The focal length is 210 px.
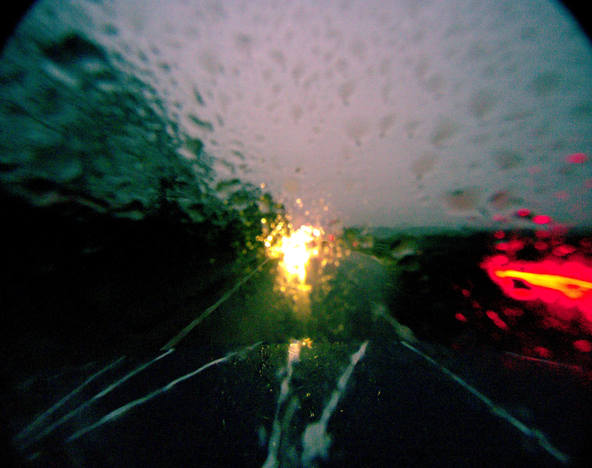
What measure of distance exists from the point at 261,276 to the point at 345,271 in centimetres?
351

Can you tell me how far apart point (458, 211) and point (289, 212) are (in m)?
77.4

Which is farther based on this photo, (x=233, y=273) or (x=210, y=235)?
(x=210, y=235)

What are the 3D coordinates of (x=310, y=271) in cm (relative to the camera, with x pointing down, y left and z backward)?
(154, -59, -919)

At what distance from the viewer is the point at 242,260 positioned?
15393 millimetres

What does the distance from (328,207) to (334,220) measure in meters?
0.18

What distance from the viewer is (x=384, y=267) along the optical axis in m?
10.2

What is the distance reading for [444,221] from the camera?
216 centimetres

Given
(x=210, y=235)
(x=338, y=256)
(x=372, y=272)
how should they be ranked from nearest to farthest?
(x=372, y=272) → (x=338, y=256) → (x=210, y=235)

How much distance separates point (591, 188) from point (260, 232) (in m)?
43.3

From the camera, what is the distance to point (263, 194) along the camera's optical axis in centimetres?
4941

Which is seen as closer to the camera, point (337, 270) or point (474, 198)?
point (474, 198)

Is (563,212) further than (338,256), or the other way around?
(338,256)

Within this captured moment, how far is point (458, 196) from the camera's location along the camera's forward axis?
1.96m

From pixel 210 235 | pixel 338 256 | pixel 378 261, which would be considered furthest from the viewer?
pixel 210 235

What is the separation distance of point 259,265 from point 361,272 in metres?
5.75

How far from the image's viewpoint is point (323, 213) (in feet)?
8.26

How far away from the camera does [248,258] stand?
16.9 m

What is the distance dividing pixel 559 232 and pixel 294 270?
822 centimetres

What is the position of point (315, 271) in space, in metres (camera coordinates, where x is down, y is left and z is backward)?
(1.54, -0.79, -9.18)

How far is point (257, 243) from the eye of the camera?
132 ft

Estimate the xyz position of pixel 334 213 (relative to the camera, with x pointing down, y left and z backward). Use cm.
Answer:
(-27, -44, -247)

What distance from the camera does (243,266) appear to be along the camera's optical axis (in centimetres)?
1236
